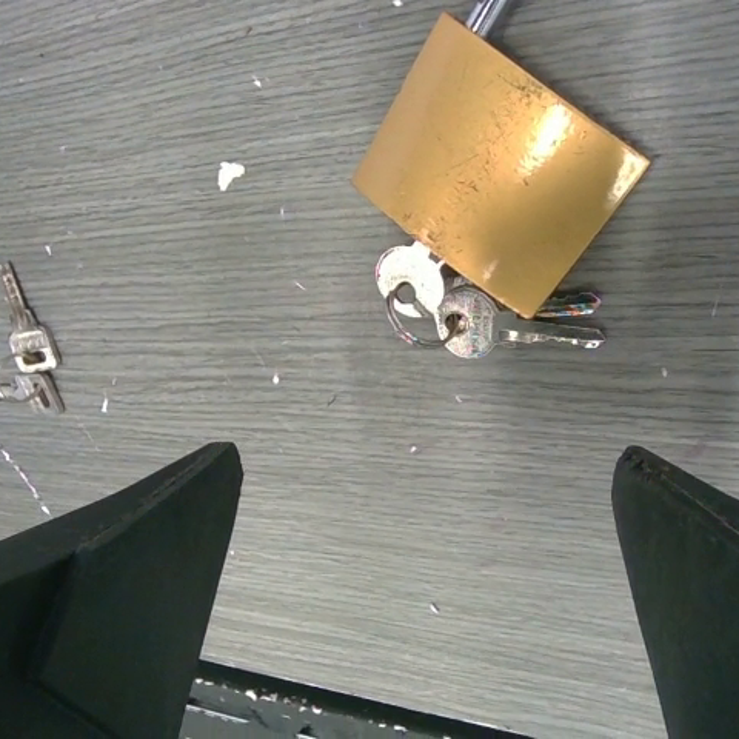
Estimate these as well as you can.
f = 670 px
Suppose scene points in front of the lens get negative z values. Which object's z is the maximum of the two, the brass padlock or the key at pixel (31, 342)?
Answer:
The brass padlock
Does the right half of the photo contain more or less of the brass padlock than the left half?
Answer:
More
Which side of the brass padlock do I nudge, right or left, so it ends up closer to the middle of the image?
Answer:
Right
